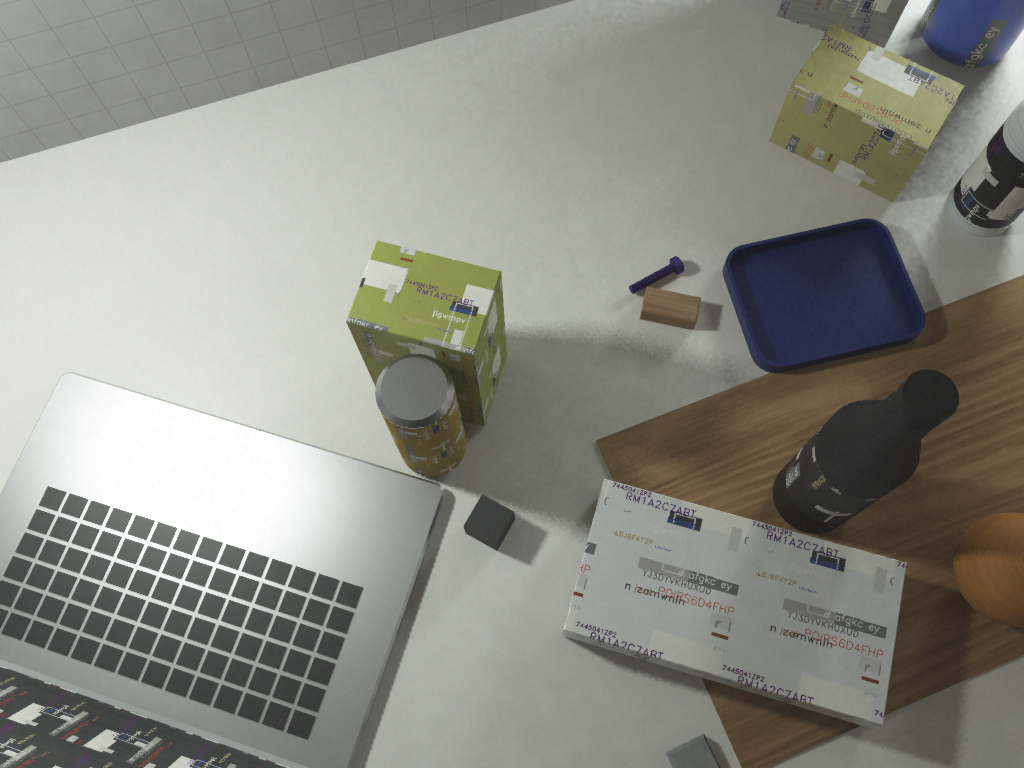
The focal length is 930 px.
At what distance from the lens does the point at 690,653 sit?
647 millimetres

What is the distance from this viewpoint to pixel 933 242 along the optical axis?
0.800 m

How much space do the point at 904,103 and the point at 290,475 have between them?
0.575m

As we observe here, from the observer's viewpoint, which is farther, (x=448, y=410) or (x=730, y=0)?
(x=730, y=0)

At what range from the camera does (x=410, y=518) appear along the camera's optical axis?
0.713m

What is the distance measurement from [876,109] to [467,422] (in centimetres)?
41.6

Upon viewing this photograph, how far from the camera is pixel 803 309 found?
2.545 feet

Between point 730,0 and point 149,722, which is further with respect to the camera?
point 730,0

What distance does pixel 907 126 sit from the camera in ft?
2.452

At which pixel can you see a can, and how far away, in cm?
(422, 414), 61.4 cm

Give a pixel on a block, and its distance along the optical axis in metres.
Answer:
[489, 522], 0.695 metres

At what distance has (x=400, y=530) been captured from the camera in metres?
0.710

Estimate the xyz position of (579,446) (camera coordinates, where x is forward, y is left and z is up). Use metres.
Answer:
(0.743, -0.054, -0.050)

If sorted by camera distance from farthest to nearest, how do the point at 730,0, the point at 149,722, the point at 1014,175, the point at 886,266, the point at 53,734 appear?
the point at 730,0, the point at 886,266, the point at 1014,175, the point at 149,722, the point at 53,734

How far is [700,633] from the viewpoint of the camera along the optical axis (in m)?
0.651

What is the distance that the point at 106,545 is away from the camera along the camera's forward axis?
2.328ft

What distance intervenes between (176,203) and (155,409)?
19.9 cm

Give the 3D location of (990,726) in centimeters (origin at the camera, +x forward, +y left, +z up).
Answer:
(66.4, -34.1, -24.4)

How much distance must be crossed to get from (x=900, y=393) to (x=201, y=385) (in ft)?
1.753
